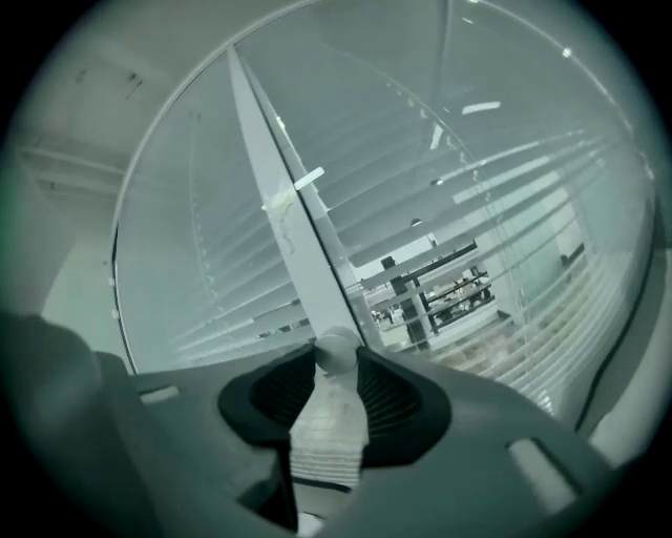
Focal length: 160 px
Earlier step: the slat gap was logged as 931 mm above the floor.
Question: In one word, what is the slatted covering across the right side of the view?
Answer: Blinds

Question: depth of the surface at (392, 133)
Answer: 0.120 m.

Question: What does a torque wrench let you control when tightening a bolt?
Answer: The tightening torque

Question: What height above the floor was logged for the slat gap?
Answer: 931 mm

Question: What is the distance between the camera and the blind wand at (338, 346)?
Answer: 0.102 m.

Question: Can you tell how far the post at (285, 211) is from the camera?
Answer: 0.123 m.

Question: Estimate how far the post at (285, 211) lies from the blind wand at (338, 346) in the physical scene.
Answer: 0.111 m.

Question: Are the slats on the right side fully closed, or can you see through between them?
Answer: They are partly open, and the space beyond shows between them.

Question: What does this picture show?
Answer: A fisheye view shows a gripper with black ribbed fingers around a long pale rod, with a slatted covering and a room seen beyond it.

